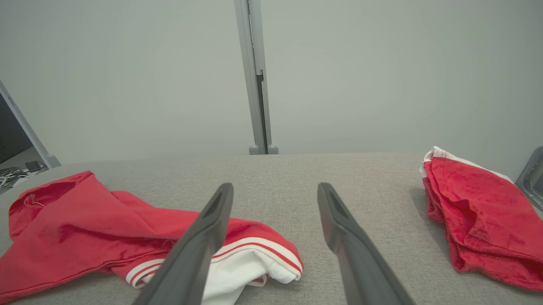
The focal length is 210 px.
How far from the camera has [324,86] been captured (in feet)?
2.194

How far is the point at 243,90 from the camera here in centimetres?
70.6

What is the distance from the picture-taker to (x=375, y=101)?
67.6 centimetres

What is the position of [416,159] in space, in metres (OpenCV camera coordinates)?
(0.301, -0.020, 0.426)

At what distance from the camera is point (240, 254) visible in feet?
0.670

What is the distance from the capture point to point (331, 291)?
20.9 cm

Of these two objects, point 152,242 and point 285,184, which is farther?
point 285,184

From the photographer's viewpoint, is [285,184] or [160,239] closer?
[160,239]

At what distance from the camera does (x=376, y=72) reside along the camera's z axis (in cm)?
62.9

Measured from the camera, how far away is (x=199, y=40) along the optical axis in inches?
25.16

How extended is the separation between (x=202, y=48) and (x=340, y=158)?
54.5cm

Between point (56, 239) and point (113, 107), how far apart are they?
0.716m

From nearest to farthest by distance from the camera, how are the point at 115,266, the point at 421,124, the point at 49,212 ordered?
1. the point at 115,266
2. the point at 49,212
3. the point at 421,124

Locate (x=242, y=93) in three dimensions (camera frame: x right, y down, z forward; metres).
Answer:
(-0.097, -0.259, 0.713)

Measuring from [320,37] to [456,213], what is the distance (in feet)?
1.874

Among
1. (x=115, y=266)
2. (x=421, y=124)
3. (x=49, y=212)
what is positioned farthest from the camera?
(x=421, y=124)

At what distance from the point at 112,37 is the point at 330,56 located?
0.694 m

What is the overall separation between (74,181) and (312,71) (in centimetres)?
64.8

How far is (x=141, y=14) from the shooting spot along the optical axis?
613 mm

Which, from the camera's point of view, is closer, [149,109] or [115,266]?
[115,266]

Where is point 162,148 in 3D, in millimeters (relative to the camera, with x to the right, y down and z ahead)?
(-445, -88, 864)

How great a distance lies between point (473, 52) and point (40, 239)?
3.324 ft

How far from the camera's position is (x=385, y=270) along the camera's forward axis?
0.203ft
